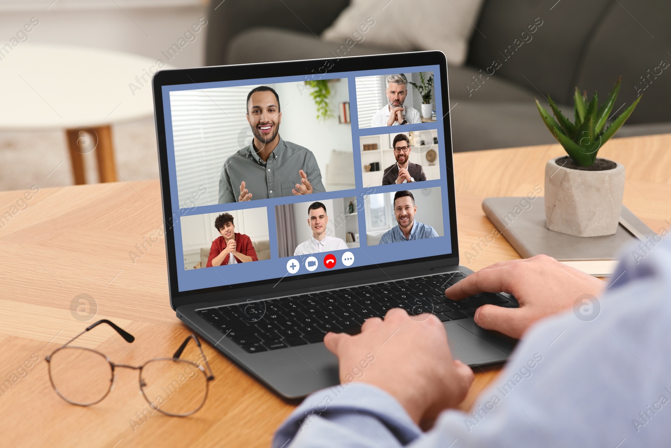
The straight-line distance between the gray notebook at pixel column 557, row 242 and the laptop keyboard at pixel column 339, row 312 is twenty-eight centimetres.
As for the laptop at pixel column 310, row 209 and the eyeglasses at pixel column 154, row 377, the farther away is the laptop.
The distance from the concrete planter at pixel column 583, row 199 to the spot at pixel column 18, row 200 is sixty-four centimetres.
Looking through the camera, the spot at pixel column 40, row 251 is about ninety-four centimetres away.
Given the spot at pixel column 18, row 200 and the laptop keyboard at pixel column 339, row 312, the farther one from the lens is the spot at pixel column 18, row 200.
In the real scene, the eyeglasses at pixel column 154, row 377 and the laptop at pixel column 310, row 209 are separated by twenty-two centimetres, point to point.
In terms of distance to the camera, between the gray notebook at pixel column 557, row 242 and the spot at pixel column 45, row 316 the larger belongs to the gray notebook at pixel column 557, row 242.
